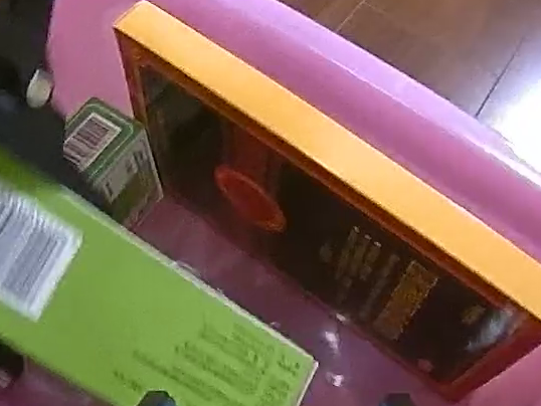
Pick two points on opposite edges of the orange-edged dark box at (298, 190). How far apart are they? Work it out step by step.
Physical size ~ 17.1 cm
Opposite edges: (125, 67), (525, 352)
Size in the image = sqrt((525 - 125)**2 + (352 - 67)**2) = 491 px
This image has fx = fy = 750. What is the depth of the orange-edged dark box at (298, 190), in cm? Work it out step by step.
Distance from the camera = focal length * physical size / size in the image = 750 * 17.1 / 491 = 26.1 cm
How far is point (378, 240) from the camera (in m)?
0.242
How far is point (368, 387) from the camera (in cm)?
30.9
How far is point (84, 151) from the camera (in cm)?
28.6
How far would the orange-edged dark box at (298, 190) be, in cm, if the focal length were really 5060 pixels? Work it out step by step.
Distance from the camera = focal length * physical size / size in the image = 5060 * 17.1 / 491 = 176.2 cm
